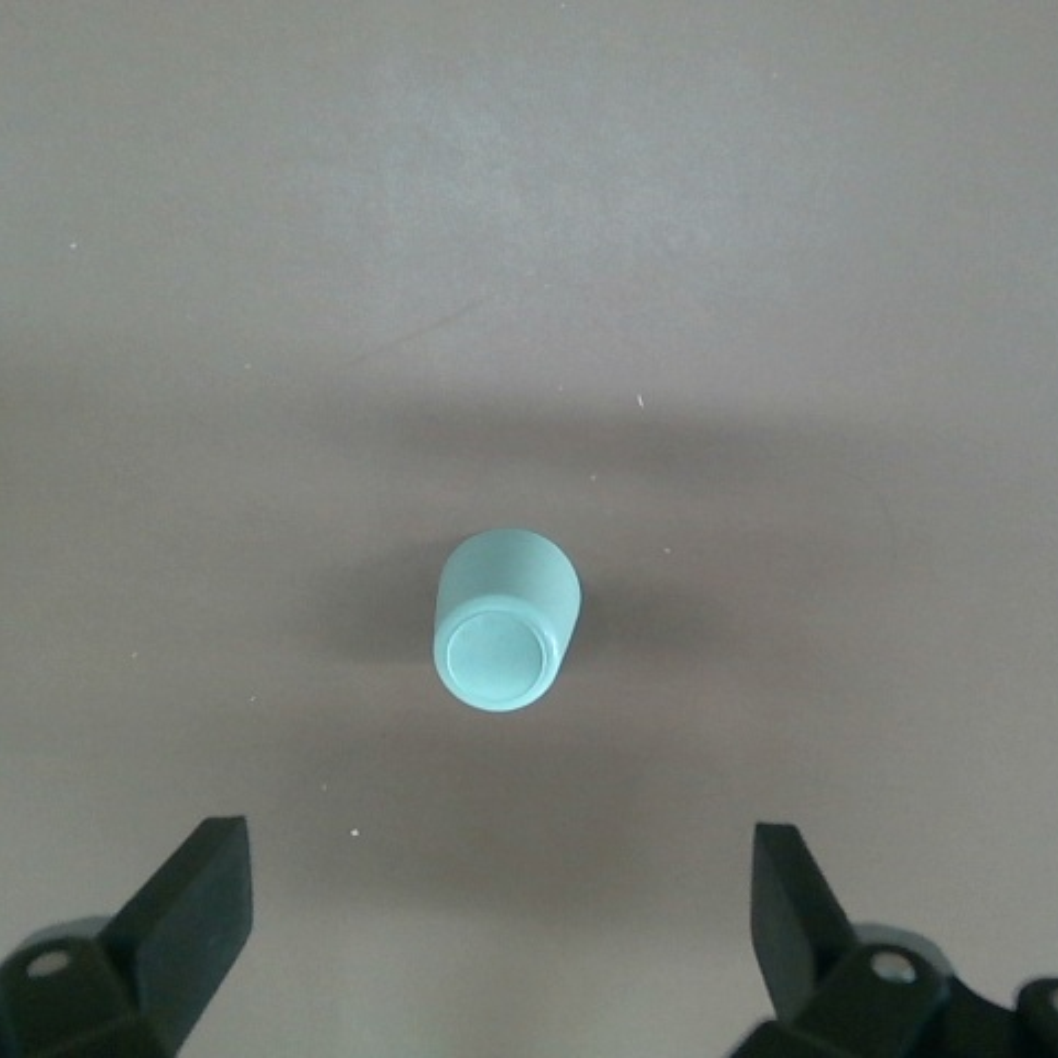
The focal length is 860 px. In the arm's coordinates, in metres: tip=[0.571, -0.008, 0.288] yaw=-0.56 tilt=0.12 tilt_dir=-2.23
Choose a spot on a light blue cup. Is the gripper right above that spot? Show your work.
Light blue cup: pixel (510, 589)
Going straight down, the gripper lands at: (547, 515)
Gap right in the picture ≈ -0.014 m
Gap up in the picture ≈ -0.018 m
Picture right, in the arm's axes = (cos(yaw), sin(yaw)) = (cos(-0.56), sin(-0.56)) = (0.847, -0.531)
Picture up, in the arm's axes = (-sin(yaw), cos(yaw)) = (0.531, 0.847)
Move = gap right × picture right + gap up × picture up = -0.014 × (0.847, -0.531) + (-0.018) × (0.531, 0.847) = (-0.021, -0.008) m
New position = tip + move = (0.571, -0.008) + (-0.021, -0.008) = (0.550, -0.016) m
Length of the move = √((-0.021)² + (-0.008)²) = 0.022 m
Lined up (within 0.02 m)? 0.022 ≥ 0.02, so no
